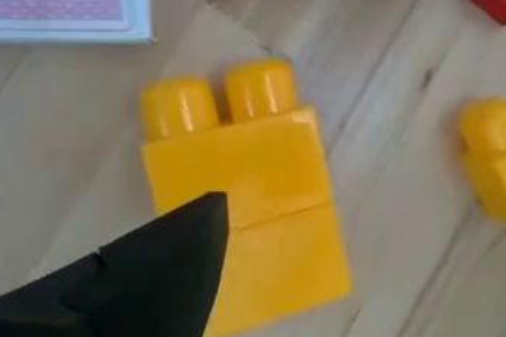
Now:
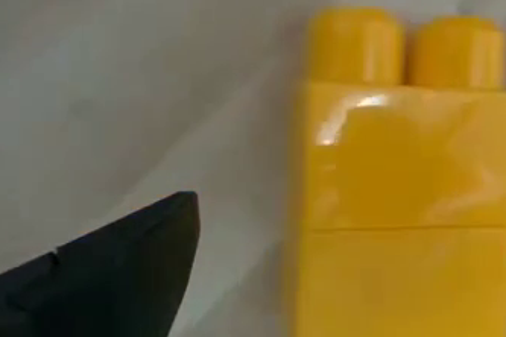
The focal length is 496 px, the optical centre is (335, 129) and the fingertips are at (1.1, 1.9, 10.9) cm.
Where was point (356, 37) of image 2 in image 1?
[173, 102]
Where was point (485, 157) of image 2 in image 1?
[291, 160]
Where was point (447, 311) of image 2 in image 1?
[298, 275]
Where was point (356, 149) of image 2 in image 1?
[192, 182]
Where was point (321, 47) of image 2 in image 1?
[149, 117]
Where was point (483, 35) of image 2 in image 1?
[272, 73]
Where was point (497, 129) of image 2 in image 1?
[295, 139]
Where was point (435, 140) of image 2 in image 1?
[250, 159]
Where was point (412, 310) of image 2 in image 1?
[271, 281]
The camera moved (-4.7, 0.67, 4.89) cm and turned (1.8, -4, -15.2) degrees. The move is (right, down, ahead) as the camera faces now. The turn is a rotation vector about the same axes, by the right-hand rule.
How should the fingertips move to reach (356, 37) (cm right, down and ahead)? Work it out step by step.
In image 1: (173, 102)
Lens distortion: small
Without the rotation = (173, 102) rotated by (-1.8, 4, 15.2) degrees = (221, 82)
Parallax in x = 221 - 356 = -135 px
Pixels from centre = 221 - 335 = -114 px
Depth = (focal length · move right - pixels from centre · move ahead) / parallax = (496 · (-4.7) - (-114) · 4.89) / (-135) = (-2331.2 - (-557.46)) / (-135) = -1773.74 / (-135) = 13.1 cm
Right of the camera = (x - centre x) · depth / focal length = (356 - 335) · 13.1 / 496 = 0.6 cm
Down from the camera = (y - centre y) · depth / focal length = (37 - 129) · 13.1 / 496 = -2.4 cm
From the fingertips = (right, down, depth) - fingertips = (0.6, -2.4, 13.1) - (1.1, 1.9, 10.9) = (-0.5, -4.3, 2.2) cm
Is that point where the fingertips would close? no
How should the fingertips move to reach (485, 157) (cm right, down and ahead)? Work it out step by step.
In image 1: (291, 160)
Lens distortion: small
Without the rotation = (291, 160) rotated by (-1.8, 4, 15.2) degrees = (317, 167)
Parallax in x = 317 - 485 = -168 px
Pixels from centre = 317 - 335 = -18 px
Depth = (focal length · move right - pixels from centre · move ahead) / parallax = (496 · (-4.7) - (-18) · 4.89) / (-168) = (-2331.2 - (-88.02)) / (-168) = -2243.18 / (-168) = 13.4 cm
Right of the camera = (x - centre x) · depth / focal length = (485 - 335) · 13.4 / 496 = 4.1 cm
Down from the camera = (y - centre y) · depth / focal length = (157 - 129) · 13.4 / 496 = 0.8 cm
From the fingertips = (right, down, depth) - fingertips = (4.1, 0.8, 13.4) - (1.1, 1.9, 10.9) = (3.0, -1.1, 2.5) cm
Is that point where the fingertips would close? no
